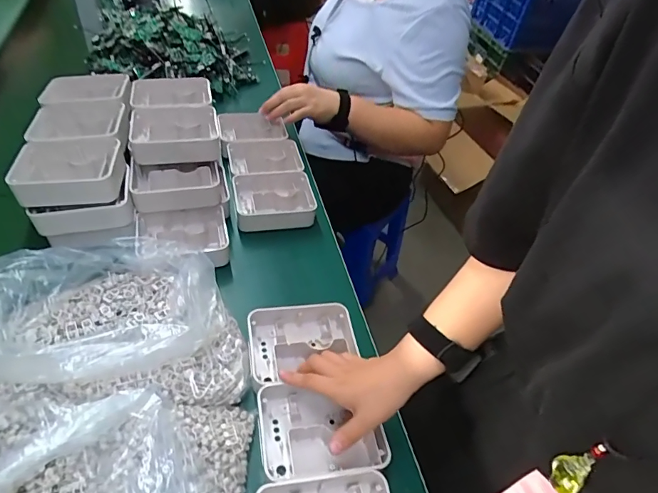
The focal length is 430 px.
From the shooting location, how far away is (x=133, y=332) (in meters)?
0.438

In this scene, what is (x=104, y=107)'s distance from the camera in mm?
618

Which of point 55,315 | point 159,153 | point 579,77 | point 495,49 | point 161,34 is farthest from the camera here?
point 495,49

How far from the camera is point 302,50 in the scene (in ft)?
6.898

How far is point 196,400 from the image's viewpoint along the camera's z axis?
1.467ft

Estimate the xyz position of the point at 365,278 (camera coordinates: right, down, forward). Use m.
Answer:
(0.110, 0.099, 1.363)

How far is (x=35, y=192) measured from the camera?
0.502 m

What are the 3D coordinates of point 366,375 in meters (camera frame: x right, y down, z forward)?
(0.036, 0.128, 0.430)

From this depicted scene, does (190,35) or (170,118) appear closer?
(170,118)

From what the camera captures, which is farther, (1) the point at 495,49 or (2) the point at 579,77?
(1) the point at 495,49

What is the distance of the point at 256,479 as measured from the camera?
0.438m

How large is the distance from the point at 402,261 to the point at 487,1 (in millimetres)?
1366

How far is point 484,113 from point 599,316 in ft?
5.886

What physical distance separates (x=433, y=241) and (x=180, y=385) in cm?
107.7

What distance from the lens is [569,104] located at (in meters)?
0.255

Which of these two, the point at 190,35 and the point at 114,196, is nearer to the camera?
the point at 114,196

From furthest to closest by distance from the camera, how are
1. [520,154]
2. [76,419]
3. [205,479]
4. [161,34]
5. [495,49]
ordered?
[495,49]
[161,34]
[205,479]
[76,419]
[520,154]

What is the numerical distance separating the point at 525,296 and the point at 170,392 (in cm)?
35.3

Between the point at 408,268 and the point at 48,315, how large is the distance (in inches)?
42.87

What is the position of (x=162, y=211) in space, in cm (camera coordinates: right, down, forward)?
(-24.4, -5.1, 60.8)

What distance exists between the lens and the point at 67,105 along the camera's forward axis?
0.608 meters

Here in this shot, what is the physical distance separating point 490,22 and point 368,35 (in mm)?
1404

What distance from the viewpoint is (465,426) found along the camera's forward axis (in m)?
0.419
